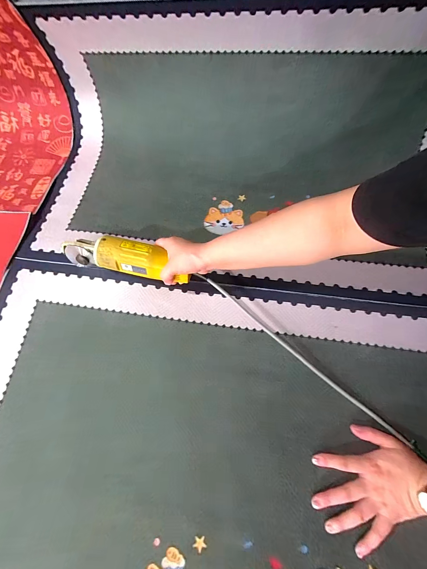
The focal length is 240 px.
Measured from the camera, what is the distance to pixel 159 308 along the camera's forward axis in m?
0.45

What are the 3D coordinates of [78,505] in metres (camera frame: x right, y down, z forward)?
(-0.200, 0.326, 0.358)

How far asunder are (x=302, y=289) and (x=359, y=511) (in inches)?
12.87

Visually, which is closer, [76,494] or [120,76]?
[76,494]

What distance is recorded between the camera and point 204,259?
384mm

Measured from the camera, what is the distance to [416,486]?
1.041 feet

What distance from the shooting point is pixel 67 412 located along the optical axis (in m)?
0.40

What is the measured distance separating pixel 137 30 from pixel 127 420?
684 mm

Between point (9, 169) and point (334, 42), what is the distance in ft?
2.44

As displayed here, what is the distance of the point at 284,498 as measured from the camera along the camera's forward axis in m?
0.35

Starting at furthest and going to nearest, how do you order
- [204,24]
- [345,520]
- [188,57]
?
[188,57], [204,24], [345,520]

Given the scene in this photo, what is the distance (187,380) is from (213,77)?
60.3 cm

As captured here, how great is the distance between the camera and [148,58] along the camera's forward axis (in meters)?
0.49

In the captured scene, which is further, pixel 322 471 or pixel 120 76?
pixel 120 76

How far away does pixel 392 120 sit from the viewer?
1.661 ft

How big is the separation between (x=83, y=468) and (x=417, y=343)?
22.70 inches

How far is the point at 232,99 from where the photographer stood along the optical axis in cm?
53.2

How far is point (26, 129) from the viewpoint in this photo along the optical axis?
23.98 inches

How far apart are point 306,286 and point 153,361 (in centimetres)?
31.0

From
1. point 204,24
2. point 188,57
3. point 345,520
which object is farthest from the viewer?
point 188,57

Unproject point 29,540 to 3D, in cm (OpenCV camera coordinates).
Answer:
(-26.3, 36.7, 34.7)

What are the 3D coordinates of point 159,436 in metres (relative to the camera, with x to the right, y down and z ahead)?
(-0.084, 0.236, 0.376)
